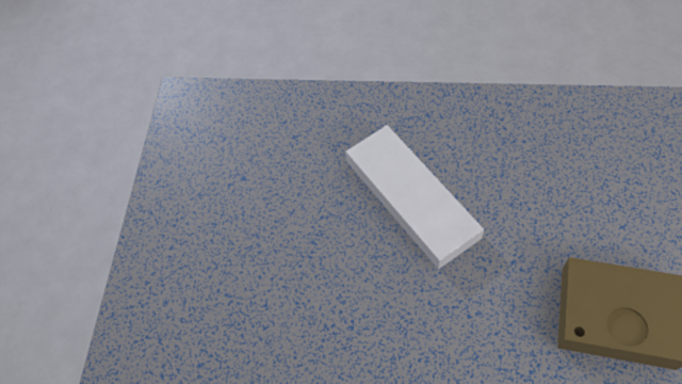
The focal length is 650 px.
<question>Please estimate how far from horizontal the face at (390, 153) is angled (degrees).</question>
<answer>0</answer>
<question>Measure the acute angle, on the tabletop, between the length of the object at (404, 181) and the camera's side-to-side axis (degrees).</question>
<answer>55</answer>
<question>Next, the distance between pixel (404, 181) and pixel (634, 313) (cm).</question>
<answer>37.4</answer>
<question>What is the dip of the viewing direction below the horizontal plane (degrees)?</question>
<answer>61</answer>
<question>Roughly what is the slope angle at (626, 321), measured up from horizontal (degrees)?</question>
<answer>0</answer>
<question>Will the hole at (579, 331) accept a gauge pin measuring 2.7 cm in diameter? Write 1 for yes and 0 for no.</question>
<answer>0</answer>
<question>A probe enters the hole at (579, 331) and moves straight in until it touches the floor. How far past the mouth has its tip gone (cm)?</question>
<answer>2.4</answer>
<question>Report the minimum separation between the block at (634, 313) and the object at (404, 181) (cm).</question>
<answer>12.4</answer>
